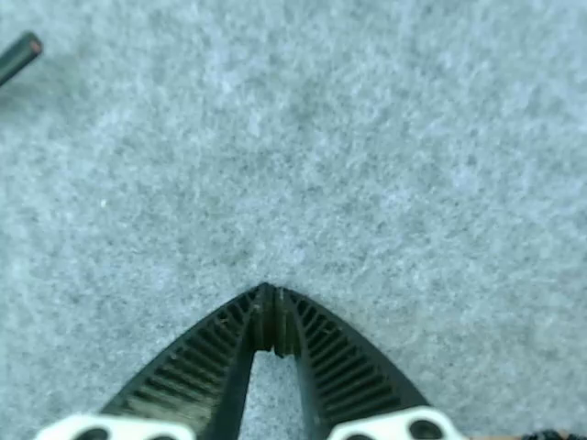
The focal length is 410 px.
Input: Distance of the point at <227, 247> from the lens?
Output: The depth is 110 millimetres.
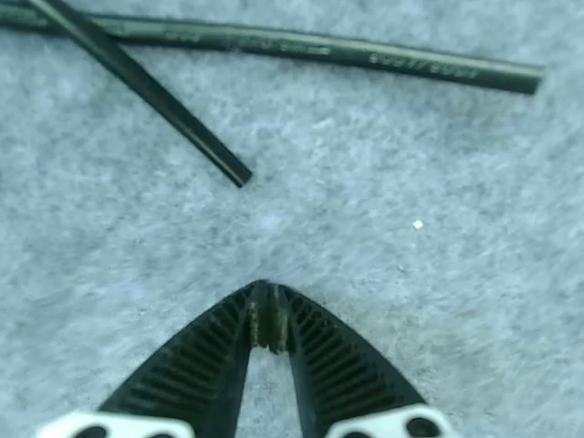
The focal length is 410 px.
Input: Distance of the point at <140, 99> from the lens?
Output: The depth is 90 millimetres.
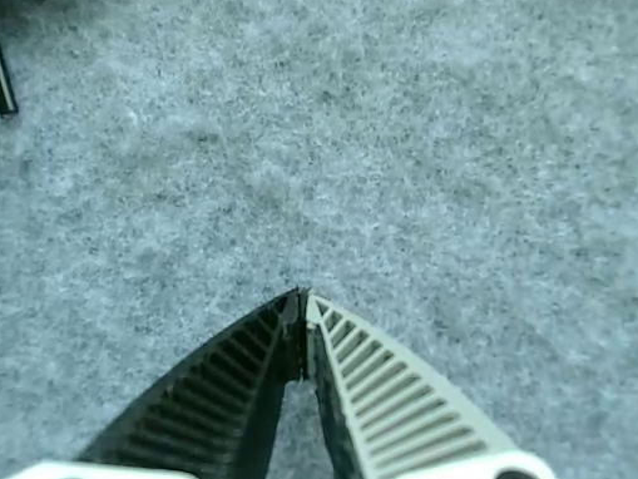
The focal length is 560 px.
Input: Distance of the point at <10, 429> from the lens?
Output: The depth is 133 millimetres.
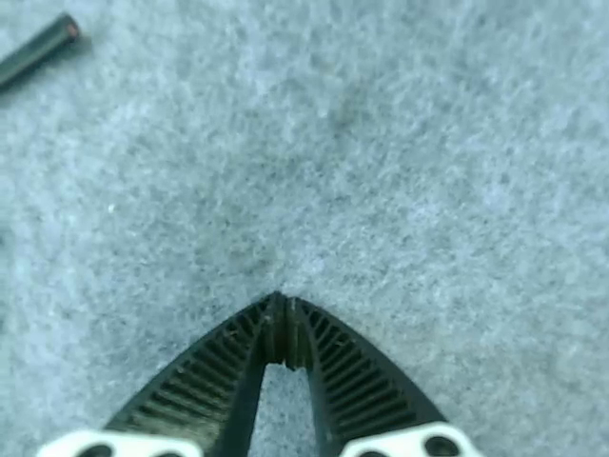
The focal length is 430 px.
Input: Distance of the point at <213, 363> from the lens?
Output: The depth is 93 millimetres.
